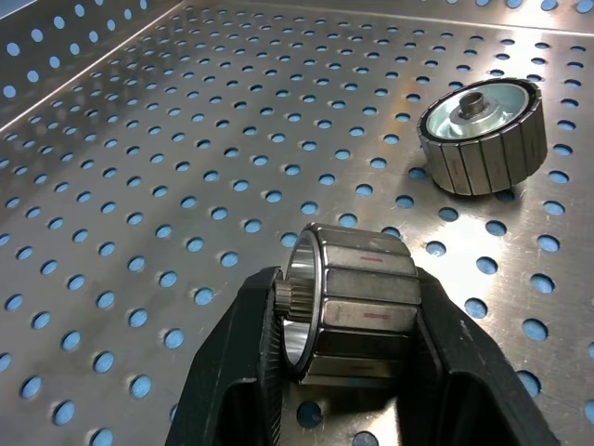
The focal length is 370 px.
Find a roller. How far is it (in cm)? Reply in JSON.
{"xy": [357, 311], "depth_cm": 7.4}
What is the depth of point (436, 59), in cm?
17.6
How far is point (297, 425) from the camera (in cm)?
8.7
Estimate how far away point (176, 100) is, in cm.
18.4
